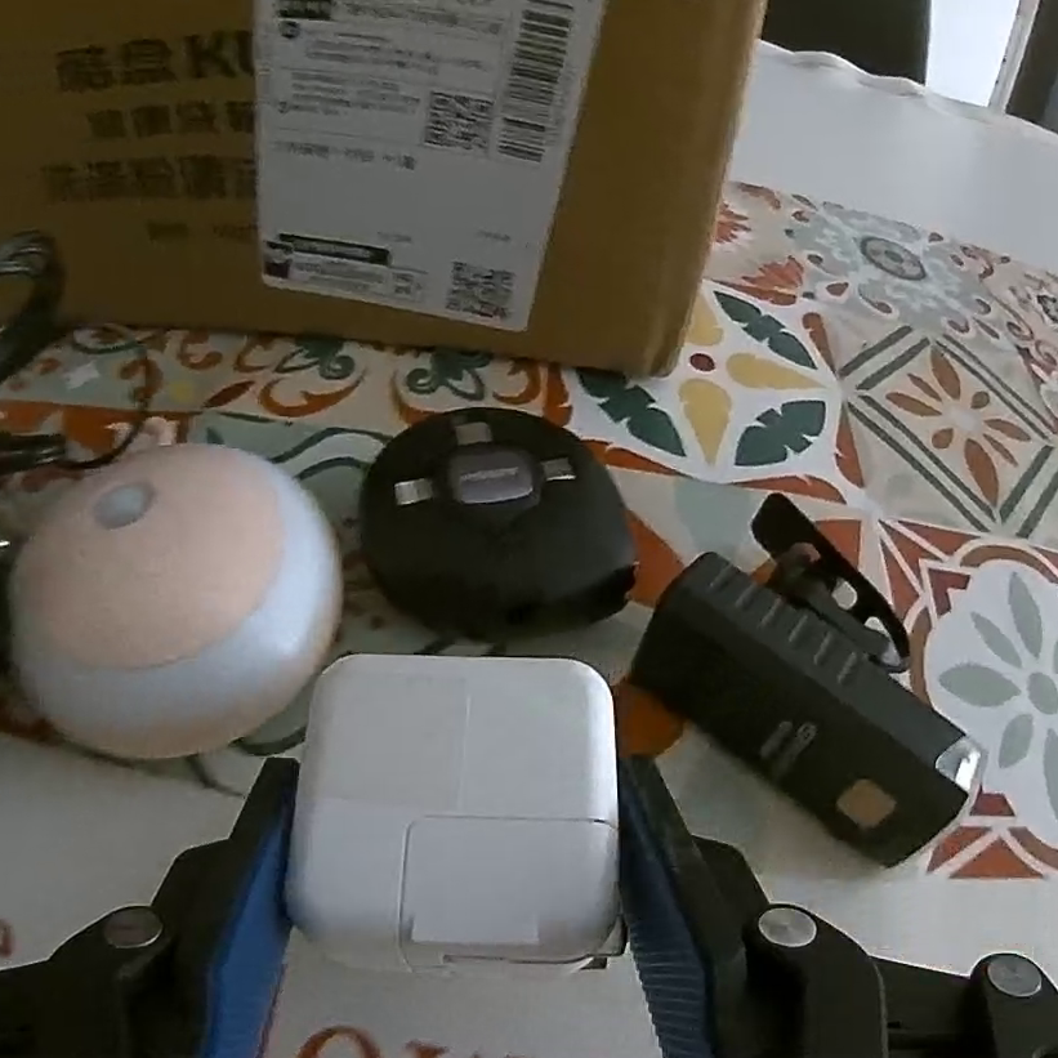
If the pink round mouse were pushed toward the left edge of the photo, would it get horizontally farther from the black round gadget?
Answer:
yes
If this image were displayed mirrored, would the part of the cardboard box @ (68,8) show up on the right or left half?
Answer:
right
If the pink round mouse were pushed directly away from the black round gadget, would it move to the left or right in the image?
Answer:
left
With a gradient filter shading the upper part of the frame, which of the pink round mouse or the white charger cube @ (455,804) receives heavier shading?
Answer:
the pink round mouse
In top-left-origin pixel coordinates, is the y of the white charger cube @ (455,804) minus the y of the pink round mouse positive or negative?
Answer:
positive
